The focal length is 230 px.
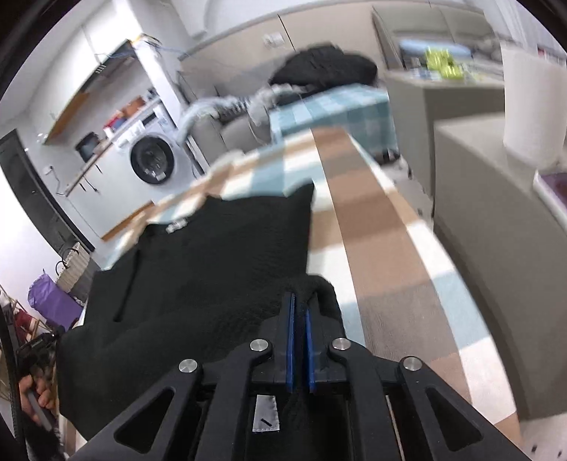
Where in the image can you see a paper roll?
(534, 110)

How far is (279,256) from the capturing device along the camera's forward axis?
25.1cm

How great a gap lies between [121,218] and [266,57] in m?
2.666

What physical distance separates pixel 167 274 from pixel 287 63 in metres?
2.006

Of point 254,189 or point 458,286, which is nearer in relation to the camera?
point 458,286

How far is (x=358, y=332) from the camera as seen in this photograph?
0.543ft

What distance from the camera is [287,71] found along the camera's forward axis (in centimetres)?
154.8

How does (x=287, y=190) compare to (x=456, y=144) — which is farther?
(x=287, y=190)

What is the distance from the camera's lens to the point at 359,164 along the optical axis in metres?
0.352

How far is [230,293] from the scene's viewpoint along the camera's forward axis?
246 millimetres

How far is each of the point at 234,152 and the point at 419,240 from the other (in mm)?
1810

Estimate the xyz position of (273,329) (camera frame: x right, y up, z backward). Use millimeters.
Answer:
(-4, -42, -89)

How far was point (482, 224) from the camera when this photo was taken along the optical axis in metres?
0.194

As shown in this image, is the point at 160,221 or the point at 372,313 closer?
the point at 372,313

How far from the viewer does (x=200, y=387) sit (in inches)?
2.35

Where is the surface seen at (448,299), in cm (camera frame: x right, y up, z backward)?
(13.8, -5.6, -14.8)

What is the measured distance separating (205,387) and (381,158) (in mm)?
1303

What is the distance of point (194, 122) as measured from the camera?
165.0 cm
